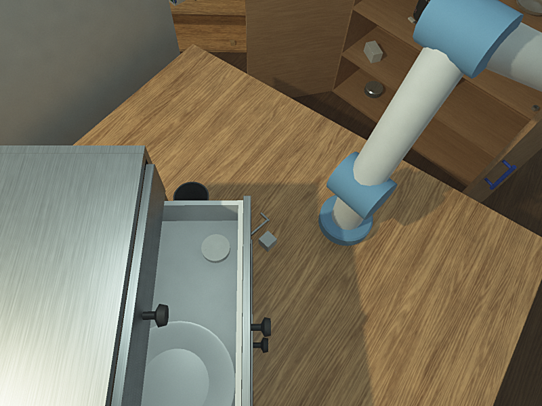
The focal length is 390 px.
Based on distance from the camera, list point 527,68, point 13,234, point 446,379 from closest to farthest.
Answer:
point 13,234 → point 527,68 → point 446,379

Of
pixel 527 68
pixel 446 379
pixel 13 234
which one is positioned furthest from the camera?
pixel 446 379

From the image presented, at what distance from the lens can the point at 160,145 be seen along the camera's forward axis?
0.985 m

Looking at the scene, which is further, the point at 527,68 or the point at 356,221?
the point at 356,221

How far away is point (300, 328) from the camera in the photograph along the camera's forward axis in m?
0.790

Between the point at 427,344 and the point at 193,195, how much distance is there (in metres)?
0.576

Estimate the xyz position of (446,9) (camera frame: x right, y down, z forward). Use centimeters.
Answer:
(22.3, -24.5, 49.8)

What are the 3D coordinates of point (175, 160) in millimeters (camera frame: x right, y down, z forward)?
(-235, -104, 965)

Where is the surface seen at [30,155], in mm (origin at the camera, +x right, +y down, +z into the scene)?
(-315, -62, 516)

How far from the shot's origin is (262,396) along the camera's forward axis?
730 millimetres

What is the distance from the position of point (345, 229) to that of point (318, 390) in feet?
1.064

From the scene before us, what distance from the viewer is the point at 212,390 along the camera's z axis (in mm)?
549

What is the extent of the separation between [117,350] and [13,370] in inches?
3.90

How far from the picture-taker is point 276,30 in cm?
150.6

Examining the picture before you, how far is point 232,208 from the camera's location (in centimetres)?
63.6

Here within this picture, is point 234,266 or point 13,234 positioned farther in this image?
point 234,266

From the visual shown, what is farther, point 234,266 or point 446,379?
point 446,379

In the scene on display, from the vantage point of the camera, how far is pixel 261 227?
88.6 centimetres

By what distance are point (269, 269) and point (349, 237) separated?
0.606 ft

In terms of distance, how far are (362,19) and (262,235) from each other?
119.6 cm

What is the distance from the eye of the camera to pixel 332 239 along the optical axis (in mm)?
864

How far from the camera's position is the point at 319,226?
891 millimetres

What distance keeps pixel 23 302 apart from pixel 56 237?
0.079m
